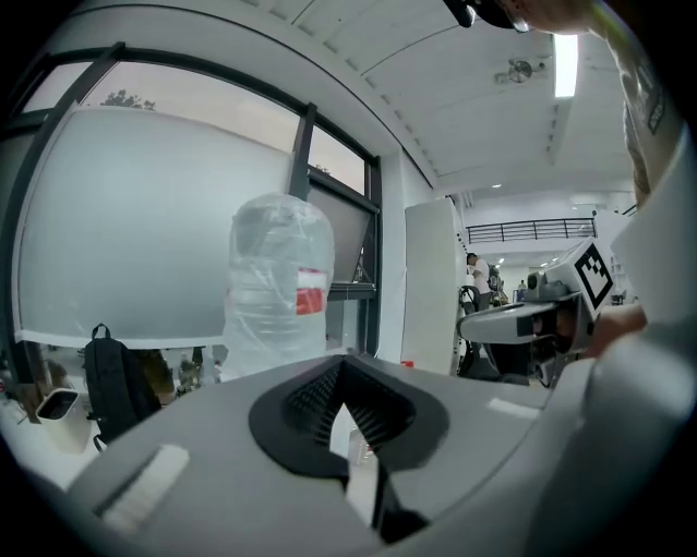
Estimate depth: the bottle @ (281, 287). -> Roughly 0.30 m.
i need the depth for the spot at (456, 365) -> Roughly 1.22 m.
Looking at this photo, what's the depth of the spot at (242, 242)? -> Roughly 0.28 m.
